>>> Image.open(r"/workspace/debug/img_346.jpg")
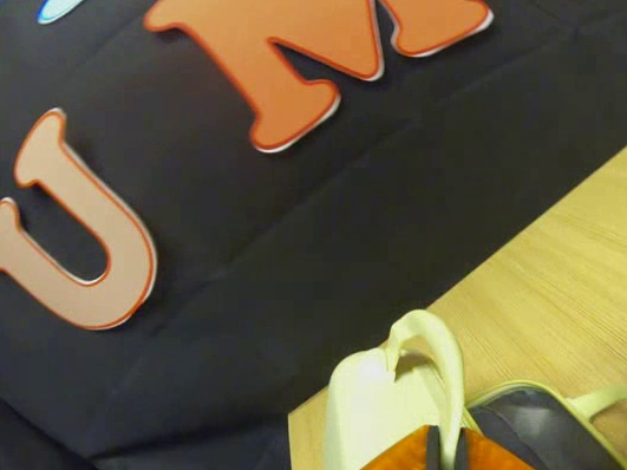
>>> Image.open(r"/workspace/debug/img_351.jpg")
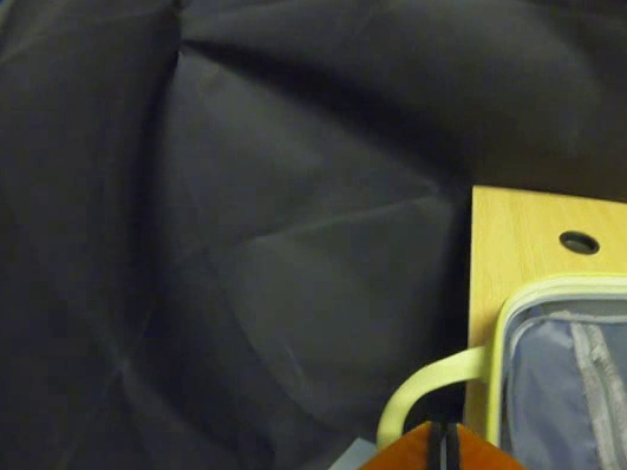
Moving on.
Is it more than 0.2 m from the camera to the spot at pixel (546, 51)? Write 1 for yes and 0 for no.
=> 1
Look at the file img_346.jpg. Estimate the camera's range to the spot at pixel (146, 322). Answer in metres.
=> 0.555 m
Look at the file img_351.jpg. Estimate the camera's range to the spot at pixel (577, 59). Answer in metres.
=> 0.306 m
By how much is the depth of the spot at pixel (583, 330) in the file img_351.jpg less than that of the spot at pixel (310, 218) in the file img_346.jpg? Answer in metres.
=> 0.354 m
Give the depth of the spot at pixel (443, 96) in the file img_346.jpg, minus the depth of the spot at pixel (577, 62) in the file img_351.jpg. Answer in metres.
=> 0.165 m
